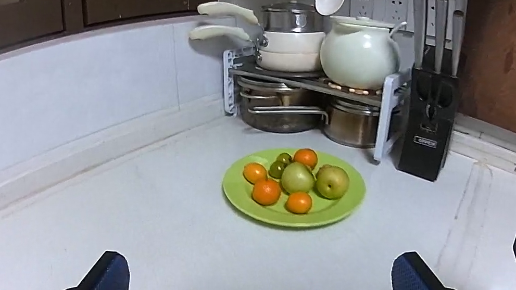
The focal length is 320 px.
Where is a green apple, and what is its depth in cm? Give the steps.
Location: (331, 179)
Edge pixels: (316, 180), (349, 185)
Apparent span = sqrt((349 - 316)^2 + (185 - 180)^2) = 33 px
Actual span ≈ 5.0 cm
Distance = focal length * actual span / apparent span = 320 * 5.0 / 33 = 48.5 cm
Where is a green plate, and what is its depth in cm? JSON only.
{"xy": [326, 212], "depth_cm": 43.5}
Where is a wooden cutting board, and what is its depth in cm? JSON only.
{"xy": [508, 80], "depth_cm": 48.5}
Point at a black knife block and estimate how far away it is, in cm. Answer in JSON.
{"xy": [433, 99], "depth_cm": 46.8}
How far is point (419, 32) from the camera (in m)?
0.423
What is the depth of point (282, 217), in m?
0.424
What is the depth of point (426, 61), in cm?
45.5
